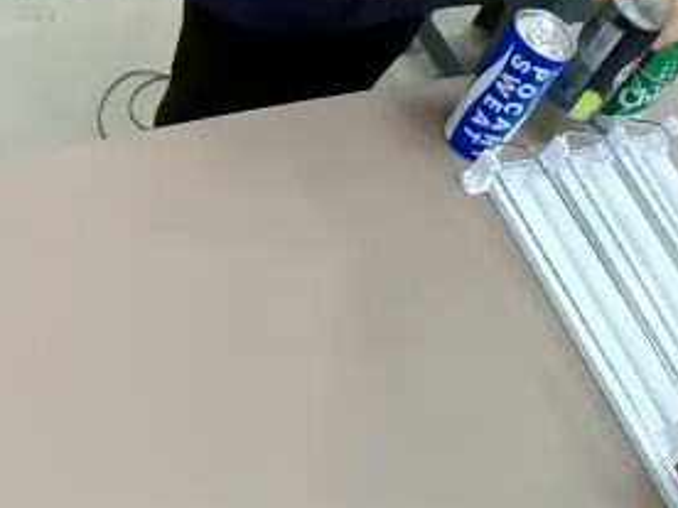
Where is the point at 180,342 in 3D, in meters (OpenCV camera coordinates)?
(-0.102, 0.055, 0.564)

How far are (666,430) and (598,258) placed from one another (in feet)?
0.502

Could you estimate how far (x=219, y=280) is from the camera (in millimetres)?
594

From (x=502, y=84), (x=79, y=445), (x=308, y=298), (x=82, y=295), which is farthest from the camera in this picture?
(x=502, y=84)

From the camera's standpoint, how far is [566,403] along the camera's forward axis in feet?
2.057

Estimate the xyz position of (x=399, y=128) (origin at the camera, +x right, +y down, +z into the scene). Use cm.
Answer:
(4.7, -10.1, 71.4)

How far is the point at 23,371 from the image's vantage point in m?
0.521

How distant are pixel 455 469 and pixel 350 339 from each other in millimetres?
113

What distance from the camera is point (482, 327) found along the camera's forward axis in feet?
2.098

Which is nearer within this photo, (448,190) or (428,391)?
(428,391)

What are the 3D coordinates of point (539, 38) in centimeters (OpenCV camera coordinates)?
(14.2, -16.0, 62.9)

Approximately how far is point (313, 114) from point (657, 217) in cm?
31.7

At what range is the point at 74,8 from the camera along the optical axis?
1.864m

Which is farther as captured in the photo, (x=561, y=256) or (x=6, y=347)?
(x=561, y=256)

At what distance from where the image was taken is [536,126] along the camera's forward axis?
0.764 metres

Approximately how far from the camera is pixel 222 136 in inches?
25.77

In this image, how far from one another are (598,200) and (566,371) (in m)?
0.173

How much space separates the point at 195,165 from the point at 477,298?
0.748ft

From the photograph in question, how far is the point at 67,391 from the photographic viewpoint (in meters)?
0.524

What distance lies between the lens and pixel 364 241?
64.7cm

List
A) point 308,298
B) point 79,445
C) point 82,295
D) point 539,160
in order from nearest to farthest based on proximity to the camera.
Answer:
1. point 79,445
2. point 82,295
3. point 308,298
4. point 539,160

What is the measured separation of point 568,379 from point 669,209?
0.726ft

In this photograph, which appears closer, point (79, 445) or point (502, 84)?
point (79, 445)
